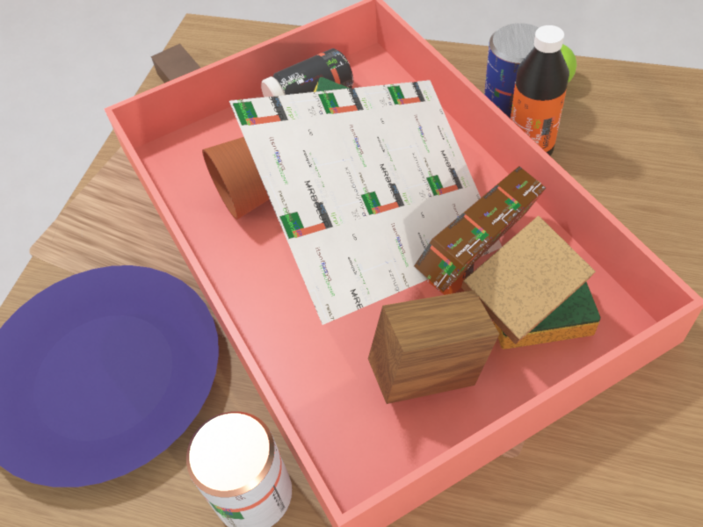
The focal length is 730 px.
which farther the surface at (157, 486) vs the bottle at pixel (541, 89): the bottle at pixel (541, 89)
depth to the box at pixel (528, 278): 71.9 centimetres
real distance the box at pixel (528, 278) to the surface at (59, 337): 50.8 centimetres
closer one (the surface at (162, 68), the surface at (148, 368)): the surface at (148, 368)
